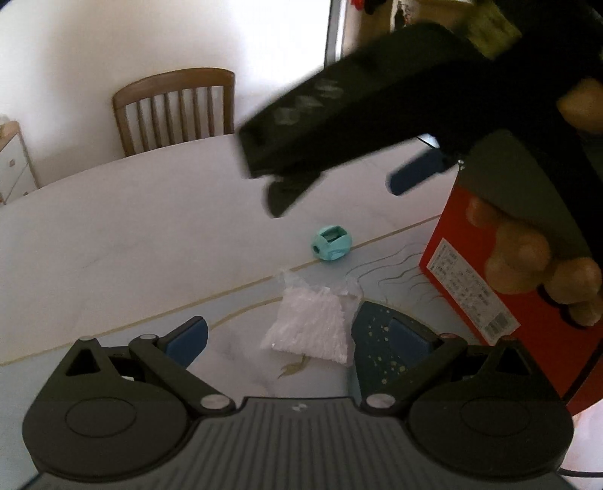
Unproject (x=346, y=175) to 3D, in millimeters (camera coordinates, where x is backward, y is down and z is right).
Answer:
(-359, -100, 63)

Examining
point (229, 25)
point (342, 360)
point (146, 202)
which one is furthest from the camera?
point (229, 25)

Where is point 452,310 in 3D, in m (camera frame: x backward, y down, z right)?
(-0.218, 0.052, 0.135)

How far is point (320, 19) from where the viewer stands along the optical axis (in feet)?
2.915

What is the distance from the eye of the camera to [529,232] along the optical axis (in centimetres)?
7.8

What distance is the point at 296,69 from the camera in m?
1.027

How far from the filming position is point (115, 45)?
1.989 feet

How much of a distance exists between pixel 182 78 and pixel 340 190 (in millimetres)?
850

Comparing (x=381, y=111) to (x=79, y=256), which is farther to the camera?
(x=79, y=256)

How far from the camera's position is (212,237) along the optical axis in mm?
259

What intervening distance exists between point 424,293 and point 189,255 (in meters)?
0.212

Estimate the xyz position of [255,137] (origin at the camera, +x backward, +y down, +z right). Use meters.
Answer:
(-0.101, -0.043, -0.016)

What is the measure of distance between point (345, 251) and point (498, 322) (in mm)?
146

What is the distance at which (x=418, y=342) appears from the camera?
0.101 metres

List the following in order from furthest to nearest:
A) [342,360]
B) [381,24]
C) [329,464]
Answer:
1. [381,24]
2. [342,360]
3. [329,464]

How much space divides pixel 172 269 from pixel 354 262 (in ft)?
0.530

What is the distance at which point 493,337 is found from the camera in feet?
0.596

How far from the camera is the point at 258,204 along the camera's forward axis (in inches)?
11.76

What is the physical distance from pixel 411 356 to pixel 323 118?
98 millimetres

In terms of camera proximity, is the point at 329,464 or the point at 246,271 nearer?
the point at 329,464

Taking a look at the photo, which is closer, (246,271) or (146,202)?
(246,271)

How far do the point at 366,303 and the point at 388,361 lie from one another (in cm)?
5.2

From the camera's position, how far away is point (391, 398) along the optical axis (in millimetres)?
59
